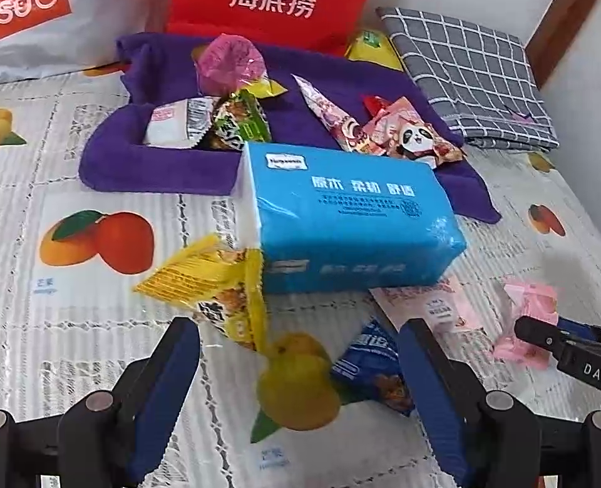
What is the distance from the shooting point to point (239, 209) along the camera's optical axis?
0.872ft

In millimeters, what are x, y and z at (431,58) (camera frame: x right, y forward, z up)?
(189, 482, 263)

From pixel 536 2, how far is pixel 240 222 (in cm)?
72.4

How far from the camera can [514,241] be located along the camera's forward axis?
0.38m

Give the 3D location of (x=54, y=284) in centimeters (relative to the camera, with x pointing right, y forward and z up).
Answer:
(-15.6, 20.8, -2.8)

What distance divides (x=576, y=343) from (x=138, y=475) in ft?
0.79

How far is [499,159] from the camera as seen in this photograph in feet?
1.58

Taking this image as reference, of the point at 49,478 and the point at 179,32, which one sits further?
the point at 179,32

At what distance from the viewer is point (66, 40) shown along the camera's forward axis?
294mm

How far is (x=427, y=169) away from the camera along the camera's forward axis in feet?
0.97

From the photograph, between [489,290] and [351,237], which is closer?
[351,237]

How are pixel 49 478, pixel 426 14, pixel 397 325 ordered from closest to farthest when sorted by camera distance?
pixel 49 478 < pixel 397 325 < pixel 426 14

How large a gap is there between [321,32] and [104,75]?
254mm

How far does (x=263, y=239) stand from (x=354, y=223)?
0.192ft

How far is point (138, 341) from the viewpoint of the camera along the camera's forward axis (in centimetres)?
20.8

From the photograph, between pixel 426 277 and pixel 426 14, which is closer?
pixel 426 277

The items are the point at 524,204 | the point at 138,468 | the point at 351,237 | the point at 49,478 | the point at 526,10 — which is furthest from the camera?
the point at 526,10

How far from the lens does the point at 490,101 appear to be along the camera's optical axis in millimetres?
514

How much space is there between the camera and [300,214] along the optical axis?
22.7 cm

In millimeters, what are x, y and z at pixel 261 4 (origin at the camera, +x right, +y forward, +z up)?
(-43, 366, 264)

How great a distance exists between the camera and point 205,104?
12.11 inches

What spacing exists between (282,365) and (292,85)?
31.8 cm

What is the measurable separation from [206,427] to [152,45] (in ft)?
1.19
